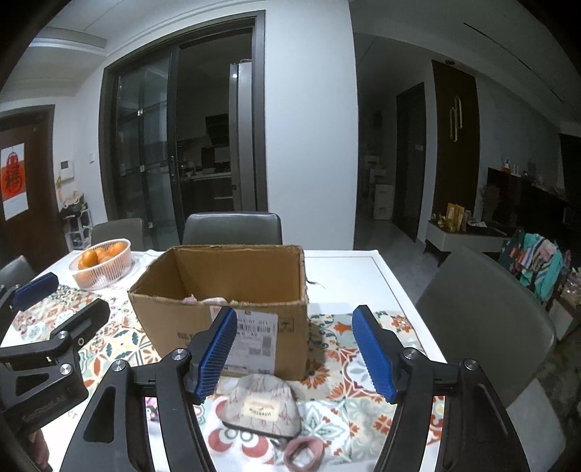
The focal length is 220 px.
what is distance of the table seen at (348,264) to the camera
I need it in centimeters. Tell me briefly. I'd estimate 61.1 centimeters.
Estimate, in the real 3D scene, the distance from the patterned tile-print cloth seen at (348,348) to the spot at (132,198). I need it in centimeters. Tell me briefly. Estimated: 208.7 centimeters.
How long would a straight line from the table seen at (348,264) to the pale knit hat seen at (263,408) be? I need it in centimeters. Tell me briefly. 45.6 centimeters
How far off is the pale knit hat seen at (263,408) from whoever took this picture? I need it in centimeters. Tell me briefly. Its depth is about 22.8 centimeters.
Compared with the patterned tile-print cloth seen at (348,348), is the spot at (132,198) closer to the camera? Nope.
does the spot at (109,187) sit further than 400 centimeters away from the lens Nope.
